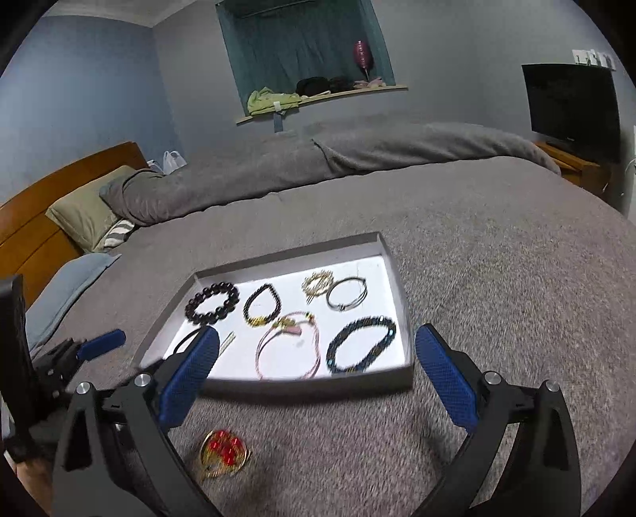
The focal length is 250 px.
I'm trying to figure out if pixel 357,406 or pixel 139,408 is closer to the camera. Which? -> Pixel 139,408.
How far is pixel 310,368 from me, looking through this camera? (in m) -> Approx. 0.199 m.
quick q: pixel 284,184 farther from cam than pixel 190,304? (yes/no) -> Yes.
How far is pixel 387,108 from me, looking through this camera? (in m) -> Approx. 1.842 m.
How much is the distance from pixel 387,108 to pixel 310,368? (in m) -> Approx. 2.310 m.
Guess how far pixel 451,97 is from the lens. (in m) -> Approx. 1.664 m.
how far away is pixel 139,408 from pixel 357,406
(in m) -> Approx. 0.150 m.
